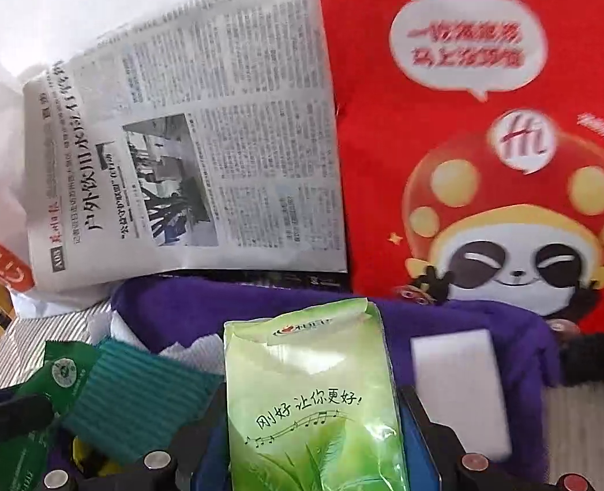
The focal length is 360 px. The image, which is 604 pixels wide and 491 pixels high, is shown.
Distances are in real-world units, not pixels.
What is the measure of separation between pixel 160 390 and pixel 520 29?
285 millimetres

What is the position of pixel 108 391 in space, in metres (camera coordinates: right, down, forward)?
(-0.130, 0.091, 0.195)

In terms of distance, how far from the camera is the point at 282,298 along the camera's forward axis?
25.4cm

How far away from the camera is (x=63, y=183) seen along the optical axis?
24.8 cm

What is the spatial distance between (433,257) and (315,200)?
0.082m

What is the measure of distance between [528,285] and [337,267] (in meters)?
0.133

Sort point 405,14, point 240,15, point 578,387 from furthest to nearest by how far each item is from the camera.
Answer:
point 578,387 → point 240,15 → point 405,14

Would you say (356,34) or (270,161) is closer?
(356,34)

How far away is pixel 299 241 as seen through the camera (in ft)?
0.799

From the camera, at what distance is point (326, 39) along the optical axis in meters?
0.156

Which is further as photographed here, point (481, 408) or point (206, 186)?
point (206, 186)

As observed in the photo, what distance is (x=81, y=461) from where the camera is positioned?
0.577ft

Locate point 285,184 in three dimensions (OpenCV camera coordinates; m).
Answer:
(-0.010, -0.038, 0.220)

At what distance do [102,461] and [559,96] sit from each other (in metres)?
0.342

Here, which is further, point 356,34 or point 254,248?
point 254,248

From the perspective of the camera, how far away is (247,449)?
0.087m

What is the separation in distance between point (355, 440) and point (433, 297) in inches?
6.44

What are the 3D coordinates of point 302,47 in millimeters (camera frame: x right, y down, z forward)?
(-1, -103, 164)

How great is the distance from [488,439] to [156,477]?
0.165m

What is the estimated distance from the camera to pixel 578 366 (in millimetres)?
191

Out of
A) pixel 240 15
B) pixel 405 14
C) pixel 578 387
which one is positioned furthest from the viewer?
pixel 578 387

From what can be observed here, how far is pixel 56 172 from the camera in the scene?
0.246 metres

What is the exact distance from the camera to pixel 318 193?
0.217m
